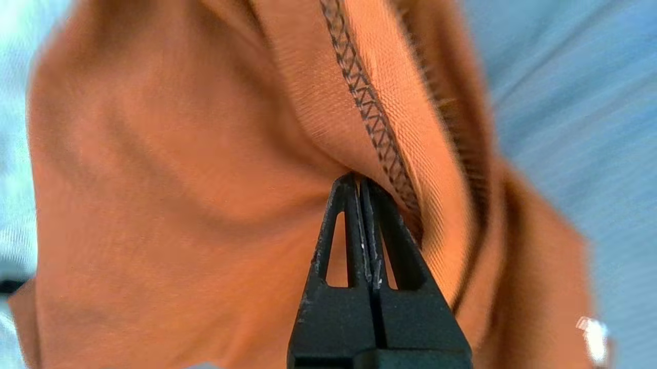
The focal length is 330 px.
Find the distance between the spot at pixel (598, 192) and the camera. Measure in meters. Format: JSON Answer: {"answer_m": 0.182}
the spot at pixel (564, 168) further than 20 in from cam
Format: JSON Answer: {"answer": false}
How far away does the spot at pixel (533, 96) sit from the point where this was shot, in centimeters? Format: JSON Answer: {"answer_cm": 16.5}
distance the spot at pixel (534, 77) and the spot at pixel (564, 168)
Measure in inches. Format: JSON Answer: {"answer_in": 2.1}
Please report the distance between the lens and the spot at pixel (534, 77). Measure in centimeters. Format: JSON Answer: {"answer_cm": 16.2}
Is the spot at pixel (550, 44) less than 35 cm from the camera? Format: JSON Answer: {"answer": true}
